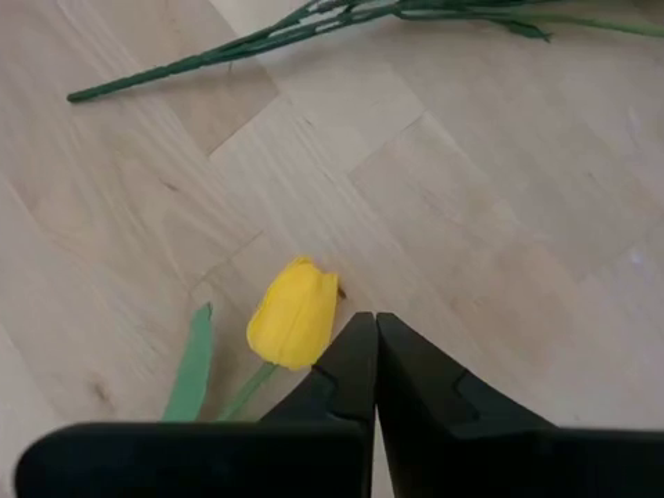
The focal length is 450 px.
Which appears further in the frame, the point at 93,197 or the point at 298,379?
the point at 93,197

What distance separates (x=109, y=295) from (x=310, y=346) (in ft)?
0.365

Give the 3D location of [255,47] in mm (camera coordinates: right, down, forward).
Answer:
(-35, -91, 203)

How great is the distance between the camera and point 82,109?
0.228m

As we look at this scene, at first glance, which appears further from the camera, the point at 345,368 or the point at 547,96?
the point at 547,96

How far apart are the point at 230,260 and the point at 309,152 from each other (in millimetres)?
63

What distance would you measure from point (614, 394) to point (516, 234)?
7.7 cm

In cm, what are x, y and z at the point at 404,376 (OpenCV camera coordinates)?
(1.2, 2.2, 7.5)

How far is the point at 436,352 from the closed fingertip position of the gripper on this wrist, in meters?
0.028

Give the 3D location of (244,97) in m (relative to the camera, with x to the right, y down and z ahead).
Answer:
(-0.042, -0.073, 0.214)

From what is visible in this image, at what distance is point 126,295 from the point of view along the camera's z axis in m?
0.219

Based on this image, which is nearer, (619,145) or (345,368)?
(345,368)

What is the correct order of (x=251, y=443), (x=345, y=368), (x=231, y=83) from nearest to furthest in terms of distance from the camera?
(x=251, y=443) < (x=345, y=368) < (x=231, y=83)

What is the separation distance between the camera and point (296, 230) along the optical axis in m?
0.207

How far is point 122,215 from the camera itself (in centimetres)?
22.1

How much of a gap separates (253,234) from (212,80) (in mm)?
78

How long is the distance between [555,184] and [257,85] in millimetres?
142

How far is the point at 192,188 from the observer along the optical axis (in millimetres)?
216

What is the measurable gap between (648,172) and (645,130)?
0.058 ft

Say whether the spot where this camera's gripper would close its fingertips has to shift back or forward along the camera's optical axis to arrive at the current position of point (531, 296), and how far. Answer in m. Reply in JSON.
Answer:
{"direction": "forward", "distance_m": 0.080}

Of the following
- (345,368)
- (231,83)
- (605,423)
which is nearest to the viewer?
(345,368)

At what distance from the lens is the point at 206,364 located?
19.5 centimetres

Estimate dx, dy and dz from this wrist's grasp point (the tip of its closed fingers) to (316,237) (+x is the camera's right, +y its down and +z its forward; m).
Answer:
(-0.019, -0.025, 0.096)

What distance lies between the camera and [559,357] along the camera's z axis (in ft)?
0.608

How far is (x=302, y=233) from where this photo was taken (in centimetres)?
20.6

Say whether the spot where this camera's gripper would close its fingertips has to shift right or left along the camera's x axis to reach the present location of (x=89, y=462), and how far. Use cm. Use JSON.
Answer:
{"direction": "left", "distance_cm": 3.0}

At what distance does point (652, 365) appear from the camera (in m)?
0.179
